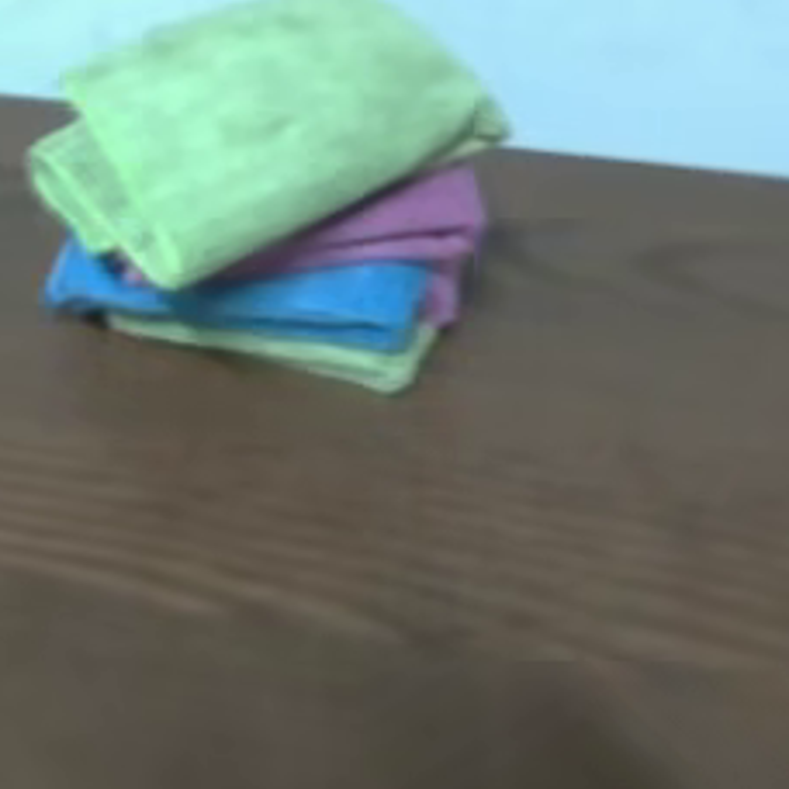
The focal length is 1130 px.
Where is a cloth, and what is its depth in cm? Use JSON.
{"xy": [282, 102], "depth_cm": 43.5}
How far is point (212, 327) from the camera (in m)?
0.47
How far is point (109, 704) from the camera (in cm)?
35.1
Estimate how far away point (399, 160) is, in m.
0.42
